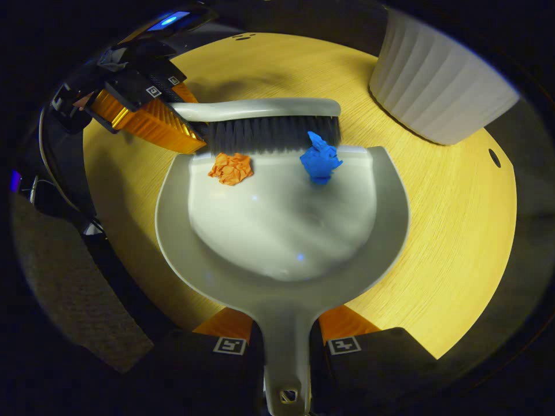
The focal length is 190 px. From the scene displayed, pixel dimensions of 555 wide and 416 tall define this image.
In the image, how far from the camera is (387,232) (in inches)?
5.13

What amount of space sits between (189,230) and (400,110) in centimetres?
28.9

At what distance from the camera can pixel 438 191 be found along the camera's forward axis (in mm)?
166

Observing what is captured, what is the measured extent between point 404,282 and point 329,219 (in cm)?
11.4

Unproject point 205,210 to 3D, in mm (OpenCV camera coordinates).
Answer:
(-70, 3, 171)

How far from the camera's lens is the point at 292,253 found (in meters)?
0.154

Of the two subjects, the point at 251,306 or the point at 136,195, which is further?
the point at 136,195

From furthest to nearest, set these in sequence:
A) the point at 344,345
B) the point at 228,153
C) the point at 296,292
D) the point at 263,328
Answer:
the point at 228,153 > the point at 296,292 > the point at 263,328 > the point at 344,345

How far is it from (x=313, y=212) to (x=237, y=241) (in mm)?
75

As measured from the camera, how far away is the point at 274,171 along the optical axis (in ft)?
0.579

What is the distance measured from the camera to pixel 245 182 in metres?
0.176

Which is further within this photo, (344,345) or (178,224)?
(178,224)

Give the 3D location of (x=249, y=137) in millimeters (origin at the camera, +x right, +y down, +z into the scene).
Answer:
(-27, -77, 165)

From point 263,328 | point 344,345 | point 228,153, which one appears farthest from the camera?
point 228,153

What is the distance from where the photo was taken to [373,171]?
16.5cm

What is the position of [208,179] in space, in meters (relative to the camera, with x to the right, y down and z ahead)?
(-0.071, -0.034, 0.180)

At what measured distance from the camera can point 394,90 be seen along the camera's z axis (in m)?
0.144

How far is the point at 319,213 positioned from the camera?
0.163 metres

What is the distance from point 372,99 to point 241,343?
351 millimetres

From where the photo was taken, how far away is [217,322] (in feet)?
0.294

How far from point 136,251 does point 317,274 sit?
0.219 m

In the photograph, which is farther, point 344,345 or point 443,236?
point 443,236

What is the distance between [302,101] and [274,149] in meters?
0.060
